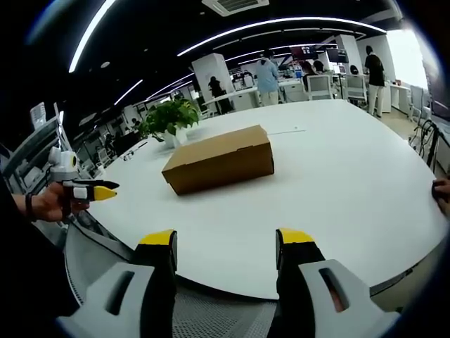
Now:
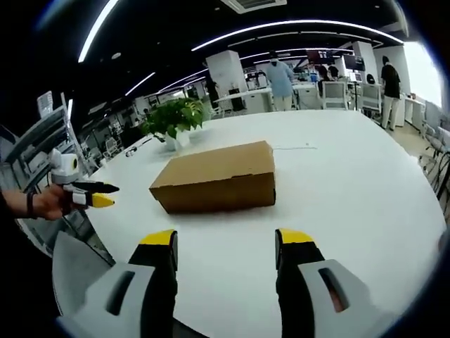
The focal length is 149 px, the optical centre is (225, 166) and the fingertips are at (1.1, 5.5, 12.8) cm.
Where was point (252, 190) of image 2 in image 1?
[252, 162]
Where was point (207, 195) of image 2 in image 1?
[215, 170]
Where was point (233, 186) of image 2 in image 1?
[236, 160]
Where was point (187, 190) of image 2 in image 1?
[195, 169]
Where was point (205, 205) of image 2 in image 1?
[213, 180]
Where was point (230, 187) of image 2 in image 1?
[234, 161]
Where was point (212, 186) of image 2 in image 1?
[218, 162]
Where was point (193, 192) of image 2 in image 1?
[200, 171]
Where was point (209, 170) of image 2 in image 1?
[215, 149]
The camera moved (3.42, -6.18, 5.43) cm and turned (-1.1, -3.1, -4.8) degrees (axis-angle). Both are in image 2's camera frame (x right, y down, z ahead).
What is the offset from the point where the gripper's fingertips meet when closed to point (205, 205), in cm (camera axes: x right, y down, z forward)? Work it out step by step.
Same point in image 1: (213, 180)
Lens distortion: small
With the camera's turn undone = (213, 180) rotated by (1.1, 3.1, 4.8) degrees = (220, 176)
Parallax in y = 176 - 205 = -29 px
Pixels from centre = 176 - 166 = 10 px
Depth = (focal length × move down - pixels from centre × move ahead) / parallax = (149 × (-6.18) - 10 × 5.43) / (-29) = (-920.82 - 54.3) / (-29) = -975.12 / (-29) = 33.6 cm
Right of the camera ≈ -4.7 cm
Down from the camera ≈ 9.1 cm
From the fingertips = (right, down, depth) - fingertips = (-4.7, 9.1, 33.6) - (1.1, 5.5, 12.8) = (-5.8, 3.6, 20.8) cm
Between the fingers? no
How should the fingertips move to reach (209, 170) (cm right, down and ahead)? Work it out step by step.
Same point in image 1: (215, 149)
Lens distortion: small
With the camera's turn undone = (215, 149) rotated by (1.1, 3.1, 4.8) degrees = (225, 146)
Parallax in y = 146 - 170 = -24 px
Pixels from centre = 146 - 166 = -20 px
Depth = (focal length × move down - pixels from centre × move ahead) / parallax = (149 × (-6.18) - (-20) × 5.43) / (-24) = (-920.82 - (-108.6)) / (-24) = -812.22 / (-24) = 33.8 cm
Right of the camera ≈ -3.8 cm
Down from the camera ≈ 1.0 cm
From the fingertips = (right, down, depth) - fingertips = (-3.8, 1.0, 33.8) - (1.1, 5.5, 12.8) = (-4.9, -4.5, 21.0) cm
Between the fingers? no
